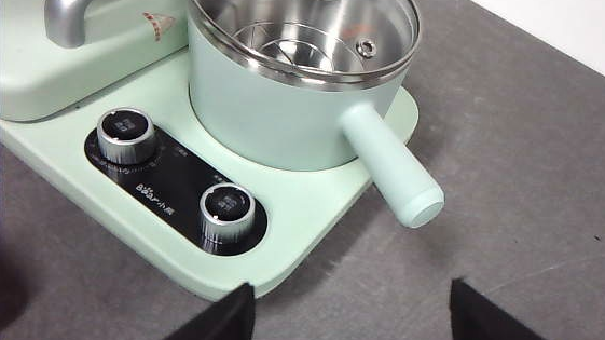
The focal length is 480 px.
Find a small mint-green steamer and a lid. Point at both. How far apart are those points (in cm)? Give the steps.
Small mint-green steamer: pixel (332, 17), depth: about 34.8 cm
Lid: pixel (307, 14), depth: about 34.9 cm
Offset in the image plane: about 1.8 cm
Depth offset = 34.9 - 34.8 = 0.1 cm
Straight-line distance = sqrt(offset in the image plane^2 + depth offset^2) = sqrt(1.8^2 + 0.1^2) = 1.8 cm
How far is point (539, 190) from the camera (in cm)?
48.6
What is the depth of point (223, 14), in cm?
34.2
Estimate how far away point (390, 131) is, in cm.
30.7
